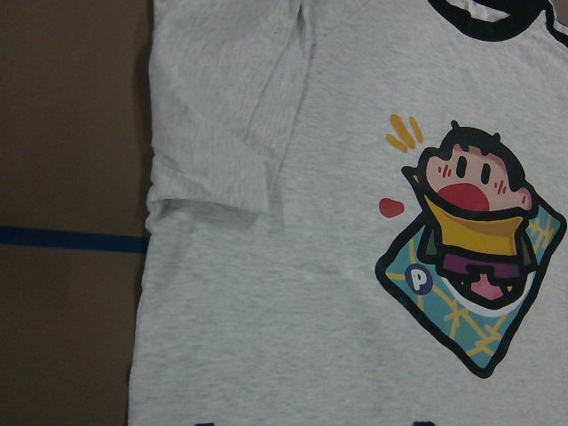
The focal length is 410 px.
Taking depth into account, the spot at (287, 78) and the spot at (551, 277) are 299 mm apart.
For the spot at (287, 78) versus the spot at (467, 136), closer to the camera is the spot at (287, 78).
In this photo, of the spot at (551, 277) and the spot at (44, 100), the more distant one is the spot at (551, 277).
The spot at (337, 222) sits 303 mm from the camera.
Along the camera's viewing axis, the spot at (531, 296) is 363 mm out.
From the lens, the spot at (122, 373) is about 236 mm away.
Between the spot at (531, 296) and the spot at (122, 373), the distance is 336 mm.
